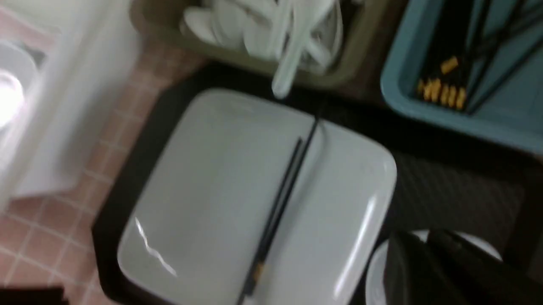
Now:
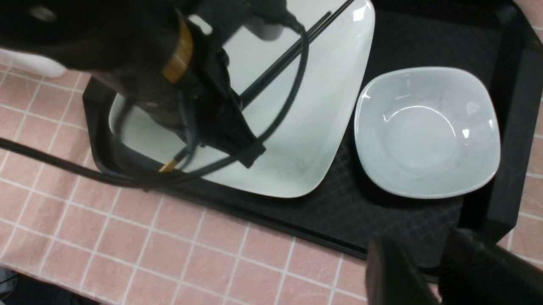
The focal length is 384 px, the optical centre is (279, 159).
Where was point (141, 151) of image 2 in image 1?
[148, 289]
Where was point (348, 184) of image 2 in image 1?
out of view
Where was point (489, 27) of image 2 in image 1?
[516, 184]
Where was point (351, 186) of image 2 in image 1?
out of view
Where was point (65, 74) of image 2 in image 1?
[74, 187]
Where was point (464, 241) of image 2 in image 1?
on the gripper
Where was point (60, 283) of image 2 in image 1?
out of view
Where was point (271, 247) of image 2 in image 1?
out of view
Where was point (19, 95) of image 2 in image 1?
[26, 205]
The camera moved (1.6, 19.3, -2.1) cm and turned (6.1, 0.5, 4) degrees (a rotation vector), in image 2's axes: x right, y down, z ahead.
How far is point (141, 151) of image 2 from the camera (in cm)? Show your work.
Same point in image 1: (148, 289)
Lens distortion: small
With the camera's turn undone = (148, 289) rotated by (-6.1, -0.5, -4) degrees = (150, 346)
Shift in y = 346 - 151 = 195 px
Pixels from centre = 346 - 159 = 187 px
Depth = (focal length * move down - pixels from centre * move ahead) / shift = (384 * 19.3 - 187 * (-2.1)) / 195 = (7411.2 - (-392.7)) / 195 = 7803.9 / 195 = 40.0 cm
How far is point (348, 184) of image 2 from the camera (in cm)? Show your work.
Same point in image 1: out of view, so can't triangulate
Estimated depth ≈ 39.3 cm
